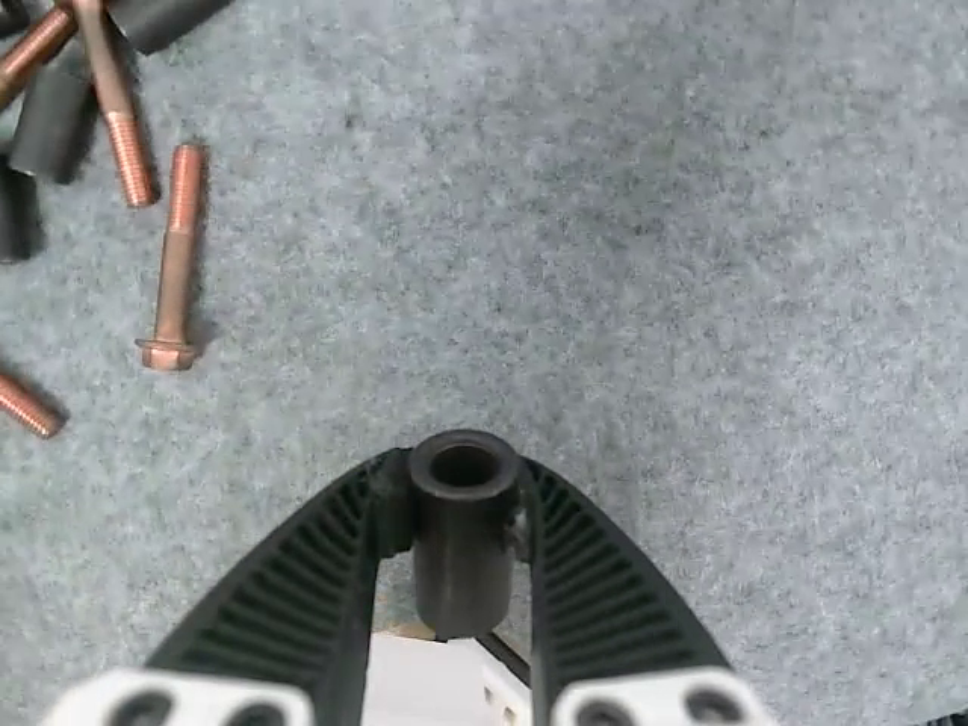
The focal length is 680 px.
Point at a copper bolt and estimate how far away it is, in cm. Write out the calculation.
Location: (170, 351)
Edges: (165, 370), (175, 152)
Size in pixels = sqrt((175 - 165)**2 + (370 - 152)**2) = 218 px
Physical size ~ 7.3 cm
Depth = focal length * physical size / size in pixels = 680 * 7.3 / 218 = 22.8 cm
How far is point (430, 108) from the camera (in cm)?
23.9
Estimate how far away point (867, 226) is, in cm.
25.2
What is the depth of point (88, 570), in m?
0.249
